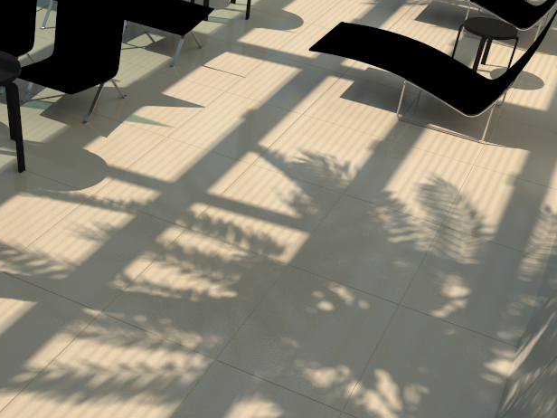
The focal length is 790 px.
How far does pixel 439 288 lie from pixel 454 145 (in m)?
2.24

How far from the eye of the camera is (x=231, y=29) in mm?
9250

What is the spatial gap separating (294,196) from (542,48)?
193 inches

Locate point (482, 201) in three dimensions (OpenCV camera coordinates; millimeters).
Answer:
(1669, -50, 6669)

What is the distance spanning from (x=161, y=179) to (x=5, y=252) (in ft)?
4.91

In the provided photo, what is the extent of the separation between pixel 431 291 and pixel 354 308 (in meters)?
0.62

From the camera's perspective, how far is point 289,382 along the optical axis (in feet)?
15.1

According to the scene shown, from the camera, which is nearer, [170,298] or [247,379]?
[247,379]

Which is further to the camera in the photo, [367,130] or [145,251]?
[367,130]

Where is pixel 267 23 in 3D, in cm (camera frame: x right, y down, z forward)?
(-15, -213, 952)

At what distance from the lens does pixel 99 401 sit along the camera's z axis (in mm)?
4281

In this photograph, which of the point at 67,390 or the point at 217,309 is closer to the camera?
the point at 67,390

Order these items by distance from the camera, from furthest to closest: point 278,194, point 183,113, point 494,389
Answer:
point 183,113, point 278,194, point 494,389

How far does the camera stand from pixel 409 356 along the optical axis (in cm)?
493

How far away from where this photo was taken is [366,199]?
21.2 ft

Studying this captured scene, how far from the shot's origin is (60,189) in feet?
19.9

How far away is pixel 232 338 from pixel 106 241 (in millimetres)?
1310

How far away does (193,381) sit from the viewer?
14.8 feet

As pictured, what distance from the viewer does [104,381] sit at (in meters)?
4.42

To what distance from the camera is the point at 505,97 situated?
27.9ft

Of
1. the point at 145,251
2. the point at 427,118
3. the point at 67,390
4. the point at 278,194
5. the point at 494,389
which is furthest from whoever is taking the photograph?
the point at 427,118

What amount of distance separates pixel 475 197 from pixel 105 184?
3027 millimetres

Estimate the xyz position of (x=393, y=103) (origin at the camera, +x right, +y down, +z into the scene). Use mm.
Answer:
(1128, -1022, 8069)
